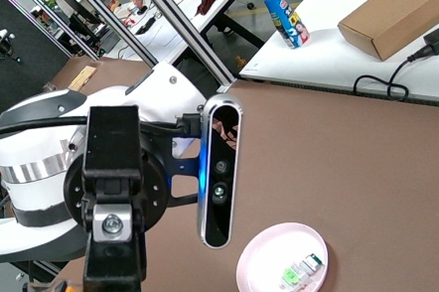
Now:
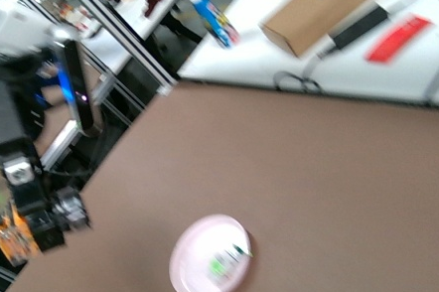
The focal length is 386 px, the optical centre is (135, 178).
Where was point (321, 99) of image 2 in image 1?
[409, 105]
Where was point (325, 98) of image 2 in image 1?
[414, 105]
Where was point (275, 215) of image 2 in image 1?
[358, 226]
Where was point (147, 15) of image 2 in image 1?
[203, 12]
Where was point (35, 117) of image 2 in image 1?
moved
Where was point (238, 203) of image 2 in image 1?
[313, 210]
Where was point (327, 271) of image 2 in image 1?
[424, 291]
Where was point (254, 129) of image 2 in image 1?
[330, 134]
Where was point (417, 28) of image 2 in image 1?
out of view
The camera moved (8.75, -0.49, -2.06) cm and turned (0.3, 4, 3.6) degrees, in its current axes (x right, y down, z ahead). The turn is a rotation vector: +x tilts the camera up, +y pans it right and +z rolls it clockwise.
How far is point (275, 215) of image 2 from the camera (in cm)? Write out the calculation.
In image 1: (358, 226)
Lens distortion: small
With the camera's turn undone = (358, 226) rotated by (-0.3, -4, -3.6) degrees = (326, 213)
Parallax in x = 326 - 275 = 51 px
Pixels from centre = 326 - 135 = 191 px
Depth = (focal length * move right - pixels from centre * move ahead) / parallax = (386 * 8.75 - 191 * (-2.06)) / 51 = (3377.5 - (-393.46)) / 51 = 3770.96 / 51 = 73.9 cm
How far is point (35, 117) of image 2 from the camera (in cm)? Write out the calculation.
In image 1: it moved, so can't triangulate
Depth ~ 42.1 cm
